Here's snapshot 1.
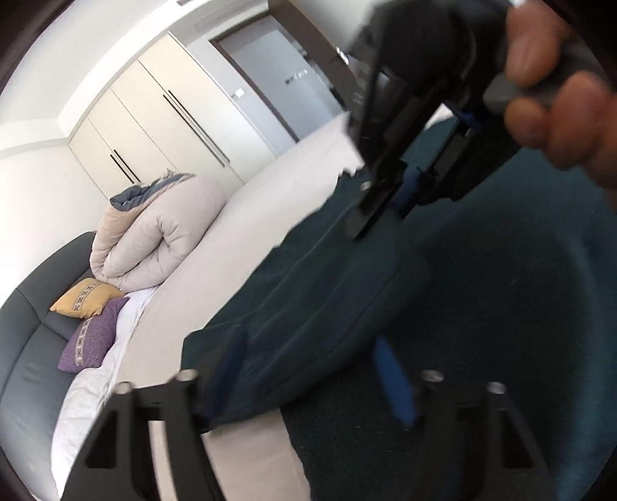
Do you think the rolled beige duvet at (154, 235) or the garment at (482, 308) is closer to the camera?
garment
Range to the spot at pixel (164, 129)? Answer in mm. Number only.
1729
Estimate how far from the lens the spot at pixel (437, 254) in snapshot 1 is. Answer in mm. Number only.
156
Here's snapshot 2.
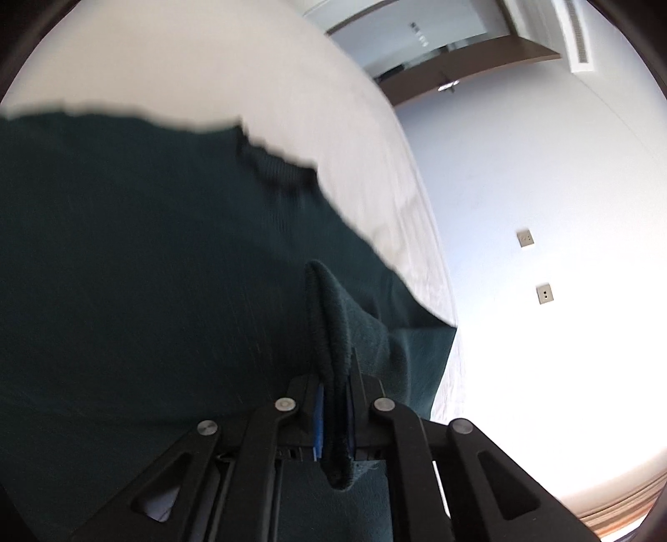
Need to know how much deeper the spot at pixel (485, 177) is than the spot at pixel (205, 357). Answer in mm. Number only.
1063
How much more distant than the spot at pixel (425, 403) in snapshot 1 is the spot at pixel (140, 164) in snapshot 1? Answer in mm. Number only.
1736
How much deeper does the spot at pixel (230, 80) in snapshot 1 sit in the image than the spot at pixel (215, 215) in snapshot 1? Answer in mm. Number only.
955
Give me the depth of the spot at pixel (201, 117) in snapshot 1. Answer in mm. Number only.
1794
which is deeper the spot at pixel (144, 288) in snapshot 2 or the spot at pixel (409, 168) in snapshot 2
spot at pixel (409, 168) in snapshot 2
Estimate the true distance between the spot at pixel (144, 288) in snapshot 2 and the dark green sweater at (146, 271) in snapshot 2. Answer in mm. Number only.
9
